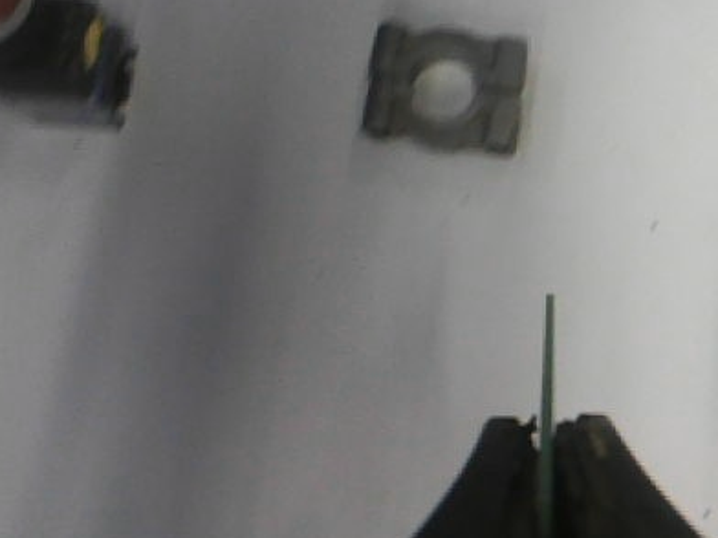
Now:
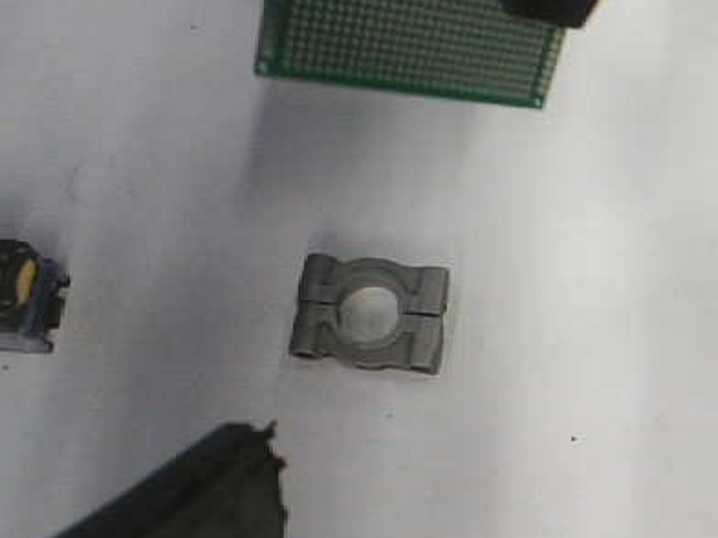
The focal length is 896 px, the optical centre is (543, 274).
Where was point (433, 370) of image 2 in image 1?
[509, 151]
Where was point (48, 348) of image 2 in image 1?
[119, 123]
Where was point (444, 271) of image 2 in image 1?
[522, 44]
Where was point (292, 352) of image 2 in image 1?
[365, 130]
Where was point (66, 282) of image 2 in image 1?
[134, 54]
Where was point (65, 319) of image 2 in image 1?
[134, 94]
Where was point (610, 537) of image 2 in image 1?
[692, 325]
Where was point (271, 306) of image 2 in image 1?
[343, 81]
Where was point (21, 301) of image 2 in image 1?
[89, 65]
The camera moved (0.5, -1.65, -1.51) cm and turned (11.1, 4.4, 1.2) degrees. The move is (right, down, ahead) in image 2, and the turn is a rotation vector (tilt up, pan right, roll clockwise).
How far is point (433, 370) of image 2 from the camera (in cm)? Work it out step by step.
Same point in image 1: (509, 151)
Lens distortion: small
Corrected for the turn = (509, 151) rotated by (-11.1, -4.4, -1.2) degrees = (439, 327)
Shift in y = 327 - 370 = -43 px
Pixels from centre = 327 - 274 = 53 px
Depth = (focal length * move down - pixels from centre * move ahead) / shift = (896 * (-1.65) - 53 * (-1.51)) / (-43) = (-1478.4 - (-80.03)) / (-43) = -1398.37 / (-43) = 32.5 cm
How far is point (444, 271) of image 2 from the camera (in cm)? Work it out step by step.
Same point in image 1: (522, 44)
Lens distortion: small
Corrected for the turn = (522, 44) rotated by (-11.1, -4.4, -1.2) degrees = (451, 223)
Shift in y = 223 - 271 = -48 px
Pixels from centre = 223 - 274 = -51 px
Depth = (focal length * move down - pixels from centre * move ahead) / shift = (896 * (-1.65) - (-51) * (-1.51)) / (-48) = (-1478.4 - 77.01) / (-48) = -1555.41 / (-48) = 32.4 cm
